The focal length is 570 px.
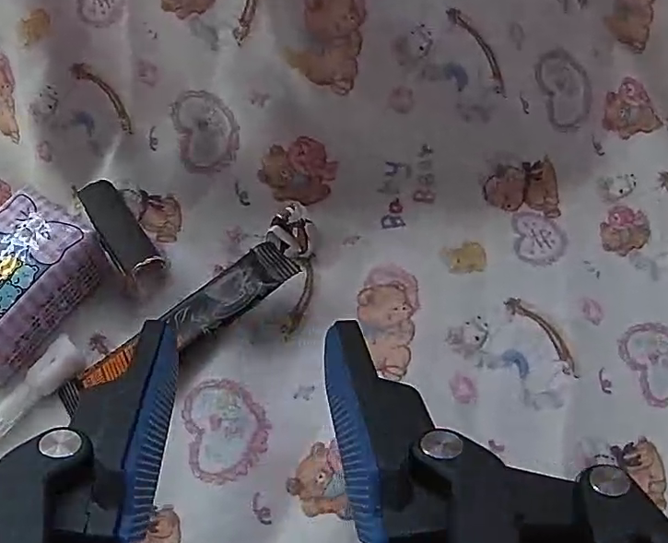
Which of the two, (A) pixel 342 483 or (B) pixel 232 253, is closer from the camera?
(A) pixel 342 483

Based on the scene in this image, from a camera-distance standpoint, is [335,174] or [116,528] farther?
[335,174]

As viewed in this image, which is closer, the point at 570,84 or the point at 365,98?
the point at 365,98

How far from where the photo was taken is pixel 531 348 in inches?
7.92

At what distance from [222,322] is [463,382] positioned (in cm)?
8.7

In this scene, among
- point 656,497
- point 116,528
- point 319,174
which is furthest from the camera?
point 319,174

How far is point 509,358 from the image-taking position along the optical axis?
0.200m

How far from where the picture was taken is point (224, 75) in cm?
21.3

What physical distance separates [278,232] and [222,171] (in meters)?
0.041

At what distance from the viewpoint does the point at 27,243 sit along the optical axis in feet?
0.654

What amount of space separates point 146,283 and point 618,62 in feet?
0.790

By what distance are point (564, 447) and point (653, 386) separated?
0.045 metres

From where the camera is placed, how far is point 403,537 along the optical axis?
0.071m

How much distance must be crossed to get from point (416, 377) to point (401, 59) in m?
0.117

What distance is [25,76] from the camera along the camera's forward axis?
216mm

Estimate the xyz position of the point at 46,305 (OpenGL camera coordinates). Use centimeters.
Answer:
(-10.9, -1.6, -19.8)

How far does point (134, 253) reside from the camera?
20.1cm

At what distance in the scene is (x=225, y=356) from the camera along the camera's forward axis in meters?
0.197

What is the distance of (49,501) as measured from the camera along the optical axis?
0.213 ft

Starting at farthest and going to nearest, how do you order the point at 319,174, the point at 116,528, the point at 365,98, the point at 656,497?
the point at 319,174 → the point at 365,98 → the point at 656,497 → the point at 116,528

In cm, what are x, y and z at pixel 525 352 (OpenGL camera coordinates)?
(7.1, -3.1, -20.1)

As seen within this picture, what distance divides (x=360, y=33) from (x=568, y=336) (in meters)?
0.138

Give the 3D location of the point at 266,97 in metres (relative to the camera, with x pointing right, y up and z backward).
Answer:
(-0.026, 0.068, -0.212)
